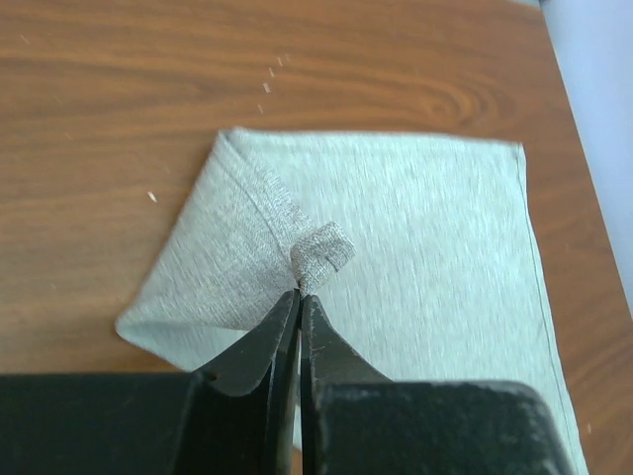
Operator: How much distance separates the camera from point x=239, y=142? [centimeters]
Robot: 25.2 centimeters
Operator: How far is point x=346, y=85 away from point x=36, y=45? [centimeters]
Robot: 20.7 centimeters
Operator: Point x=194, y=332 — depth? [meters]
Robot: 0.217 meters
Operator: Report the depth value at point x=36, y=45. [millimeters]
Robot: 210 millimeters
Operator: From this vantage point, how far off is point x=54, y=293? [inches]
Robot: 7.6 inches
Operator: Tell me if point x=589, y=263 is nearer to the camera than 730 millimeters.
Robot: yes
